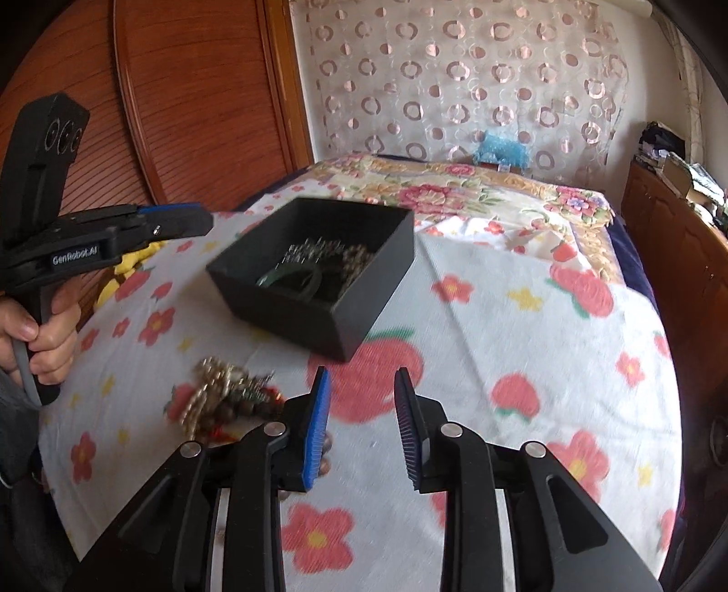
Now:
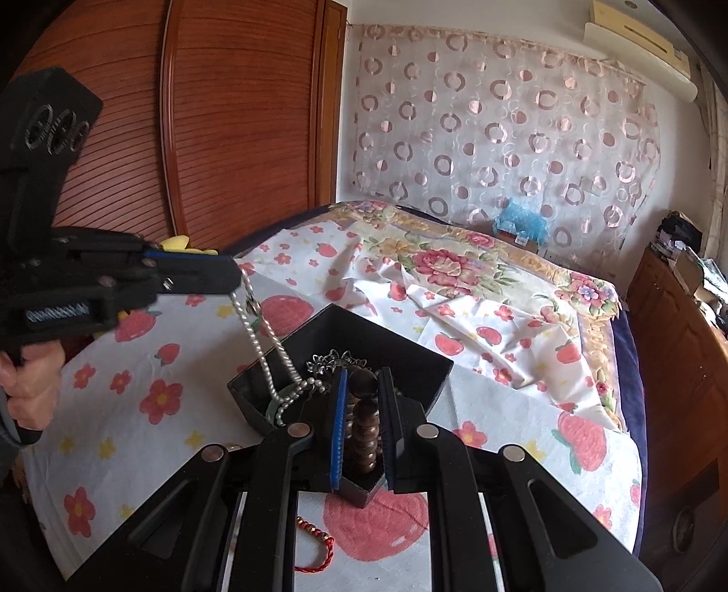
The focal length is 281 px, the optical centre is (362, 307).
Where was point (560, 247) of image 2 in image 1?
[545, 170]
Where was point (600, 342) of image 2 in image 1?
[598, 246]
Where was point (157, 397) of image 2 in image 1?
[153, 325]
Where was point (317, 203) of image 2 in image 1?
[295, 168]
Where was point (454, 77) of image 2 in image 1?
[406, 27]
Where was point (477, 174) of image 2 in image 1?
[448, 113]
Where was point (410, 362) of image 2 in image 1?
[374, 223]
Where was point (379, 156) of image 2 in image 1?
[348, 115]
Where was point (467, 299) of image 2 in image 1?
[454, 220]
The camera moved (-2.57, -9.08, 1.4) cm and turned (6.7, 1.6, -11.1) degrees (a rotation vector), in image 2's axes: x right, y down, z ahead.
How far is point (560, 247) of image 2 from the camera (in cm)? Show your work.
In image 1: (545, 170)
Lens distortion: too large to triangulate
Depth ≈ 154.7 cm
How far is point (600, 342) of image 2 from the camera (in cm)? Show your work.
In image 1: (598, 246)
Lens distortion: too large to triangulate
Depth ≈ 70.5 cm
